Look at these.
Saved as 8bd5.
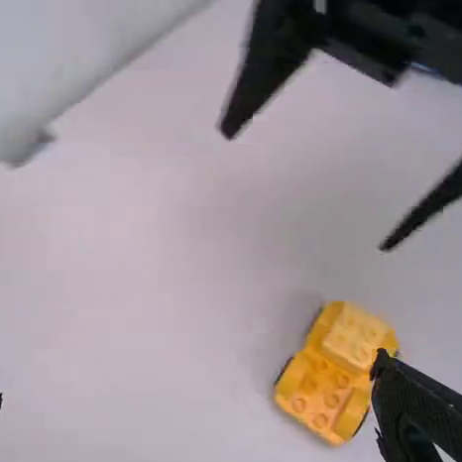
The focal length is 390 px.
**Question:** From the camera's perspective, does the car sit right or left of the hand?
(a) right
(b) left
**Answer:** a

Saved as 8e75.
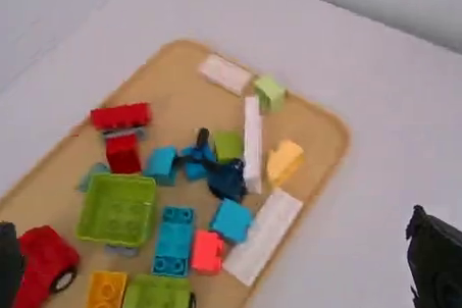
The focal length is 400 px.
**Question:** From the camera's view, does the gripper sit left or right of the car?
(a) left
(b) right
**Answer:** b

